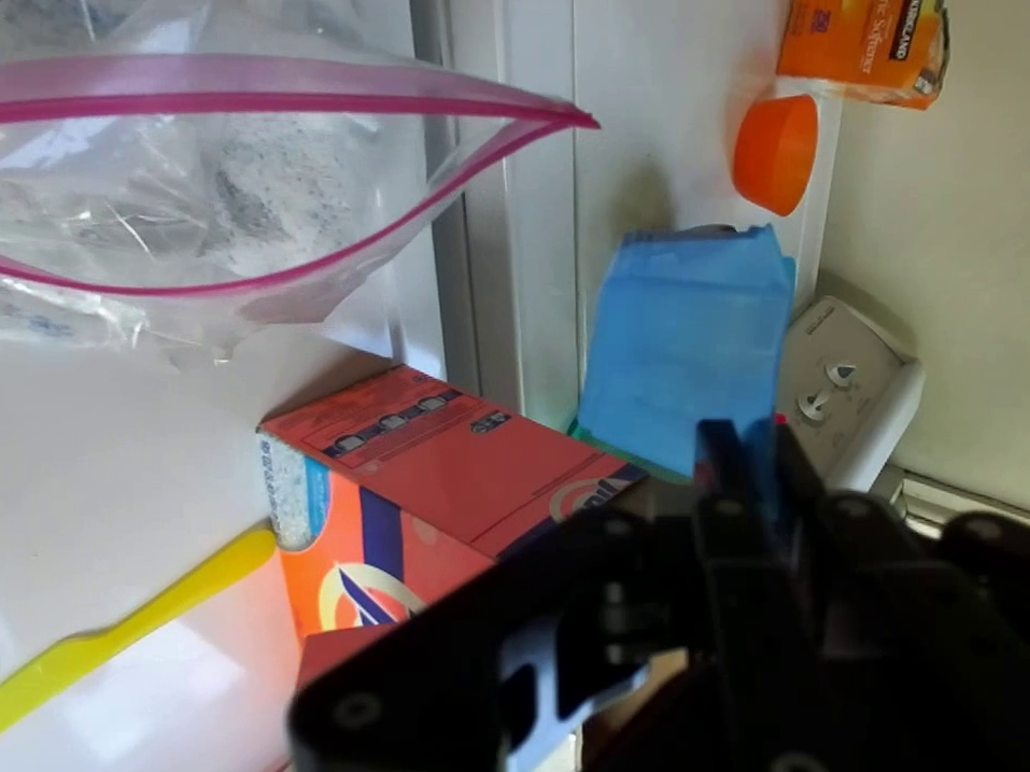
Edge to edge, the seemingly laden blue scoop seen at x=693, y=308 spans 0.04m.
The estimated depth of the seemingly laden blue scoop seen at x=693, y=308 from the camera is 0.18m.
